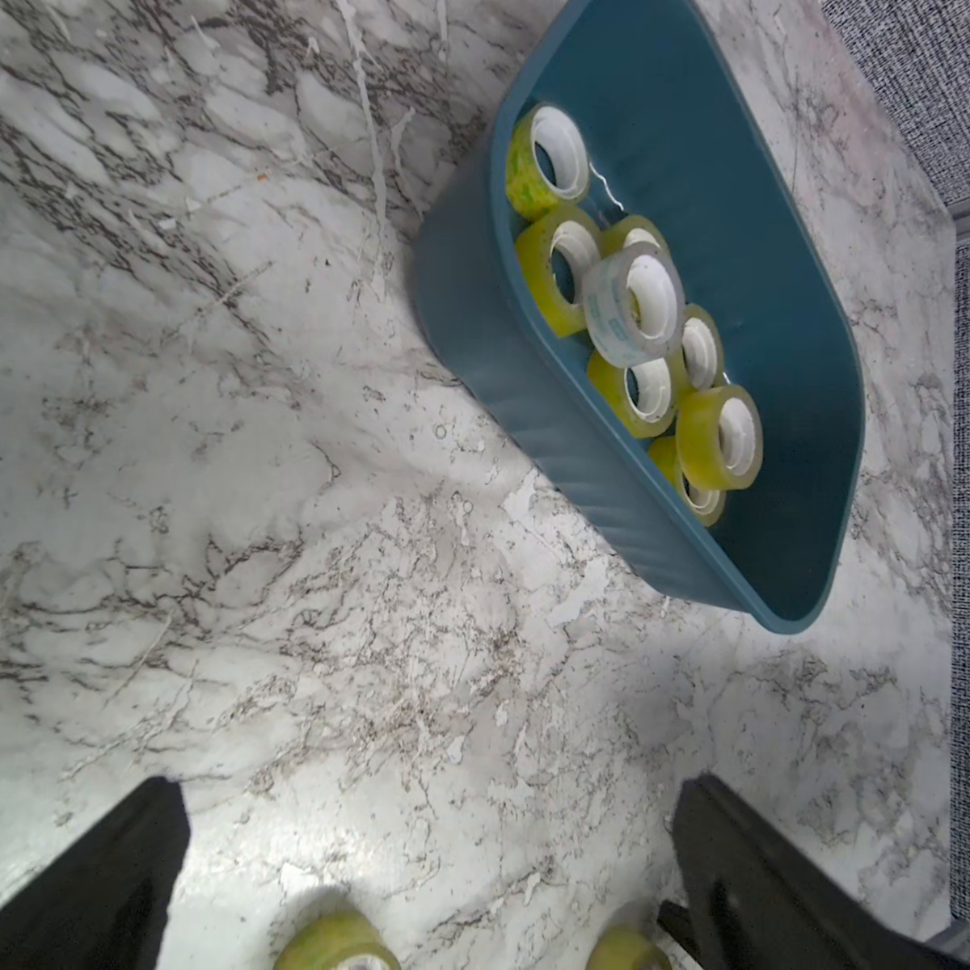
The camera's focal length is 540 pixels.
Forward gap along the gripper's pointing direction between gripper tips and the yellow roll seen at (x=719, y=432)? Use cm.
18.6 cm.
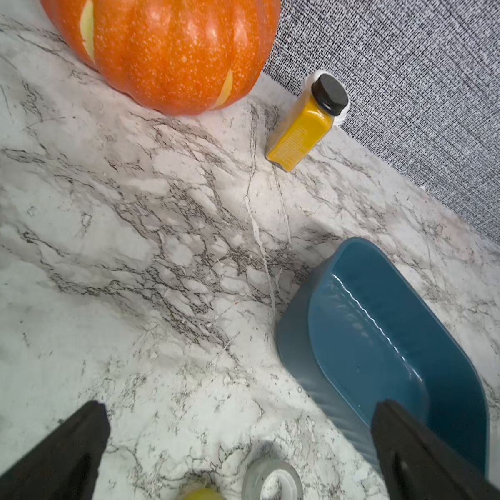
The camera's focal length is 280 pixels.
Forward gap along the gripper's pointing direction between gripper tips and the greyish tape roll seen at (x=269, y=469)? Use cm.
6.1 cm.
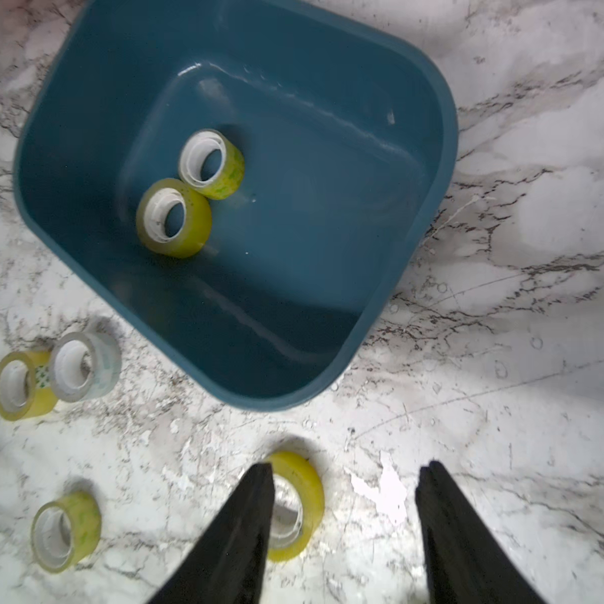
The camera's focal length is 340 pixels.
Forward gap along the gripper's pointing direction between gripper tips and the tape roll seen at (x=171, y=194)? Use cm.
17.4 cm.
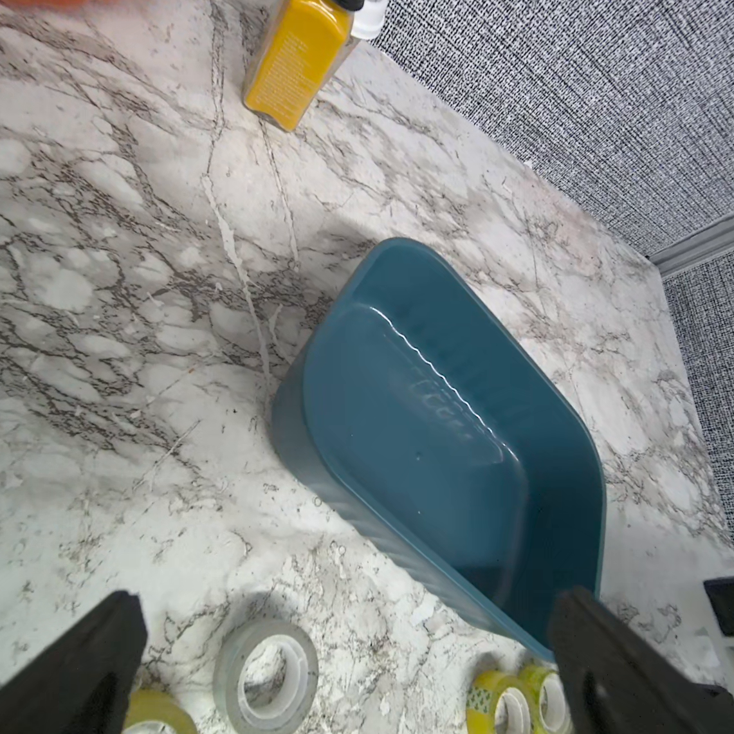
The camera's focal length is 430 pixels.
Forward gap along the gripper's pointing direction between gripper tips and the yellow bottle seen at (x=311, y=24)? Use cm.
25.2 cm.
